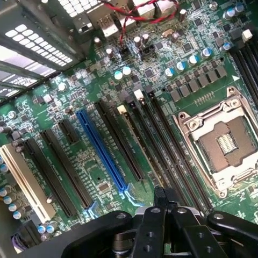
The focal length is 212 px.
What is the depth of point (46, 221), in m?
0.221
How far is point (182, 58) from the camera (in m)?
0.212
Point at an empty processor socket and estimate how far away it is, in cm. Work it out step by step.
Location: (226, 145)
Edge pixels: (209, 108), (246, 178)
Size in the image = sqrt((246 - 209)^2 + (178 - 108)^2) = 79 px
Physical size ≈ 8.3 cm
Distance = focal length * physical size / size in the image = 212 * 8.3 / 79 = 22.3 cm
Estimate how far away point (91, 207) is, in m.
0.213
